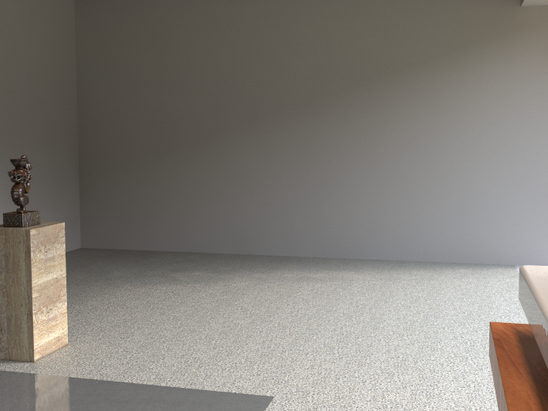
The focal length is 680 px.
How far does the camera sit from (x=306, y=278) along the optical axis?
572 centimetres

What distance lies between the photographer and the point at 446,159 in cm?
635

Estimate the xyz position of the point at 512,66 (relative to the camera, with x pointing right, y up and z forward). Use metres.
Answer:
(2.14, 1.24, 6.13)

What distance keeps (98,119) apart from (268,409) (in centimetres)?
497

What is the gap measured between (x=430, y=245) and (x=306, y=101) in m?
1.81

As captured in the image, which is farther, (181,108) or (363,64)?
(181,108)

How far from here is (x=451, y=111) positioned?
6300 millimetres

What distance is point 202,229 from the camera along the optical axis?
23.0 feet

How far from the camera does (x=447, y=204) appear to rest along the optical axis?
6.39 meters

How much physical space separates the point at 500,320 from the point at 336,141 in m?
2.72

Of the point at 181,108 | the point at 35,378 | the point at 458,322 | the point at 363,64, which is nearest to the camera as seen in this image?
the point at 35,378

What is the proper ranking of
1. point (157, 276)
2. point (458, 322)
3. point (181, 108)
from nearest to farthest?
point (458, 322)
point (157, 276)
point (181, 108)

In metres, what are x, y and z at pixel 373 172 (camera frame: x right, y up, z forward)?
(0.95, 0.31, 6.53)

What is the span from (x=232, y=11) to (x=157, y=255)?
2.54m

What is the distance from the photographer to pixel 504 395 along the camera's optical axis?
120 cm

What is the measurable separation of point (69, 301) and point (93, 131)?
2.78 m

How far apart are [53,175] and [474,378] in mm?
4880

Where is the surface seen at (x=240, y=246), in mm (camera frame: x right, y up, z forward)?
(-340, -409, 6937)

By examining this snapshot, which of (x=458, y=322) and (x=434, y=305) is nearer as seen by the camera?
(x=458, y=322)

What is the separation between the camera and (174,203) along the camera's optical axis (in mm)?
7077

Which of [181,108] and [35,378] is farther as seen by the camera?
[181,108]

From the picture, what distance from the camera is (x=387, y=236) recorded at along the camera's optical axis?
21.5ft

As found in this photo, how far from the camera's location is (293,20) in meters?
6.59
